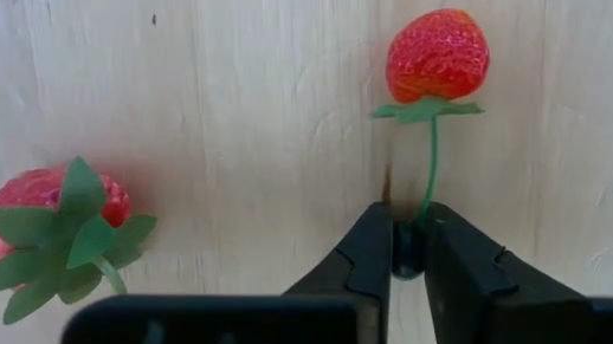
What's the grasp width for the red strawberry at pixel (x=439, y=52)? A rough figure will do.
23 mm
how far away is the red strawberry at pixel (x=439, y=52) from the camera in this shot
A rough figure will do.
84 mm
